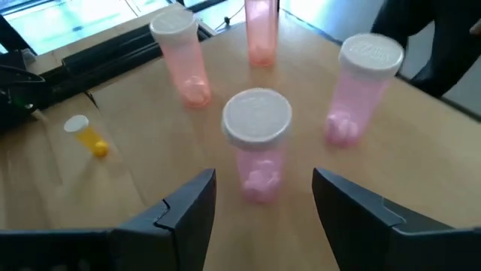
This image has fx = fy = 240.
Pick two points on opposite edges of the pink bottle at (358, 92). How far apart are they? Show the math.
Real size ≈ 6.7 cm
Endpoints: (341, 146), (378, 34)
Size in the image = √((378 - 341)² + (146 - 34)²) = 118 px
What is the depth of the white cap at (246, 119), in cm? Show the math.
Real size ≈ 2.6 cm
Endpoints: (222, 119), (291, 119)
Size in the image = 291 - 222 = 69 px
Depth = focal length × real size / size in the image = 240 × 2.6 / 69 = 9.0 cm
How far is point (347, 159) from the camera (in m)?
0.146
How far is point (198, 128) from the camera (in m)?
0.169
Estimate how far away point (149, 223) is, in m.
0.060
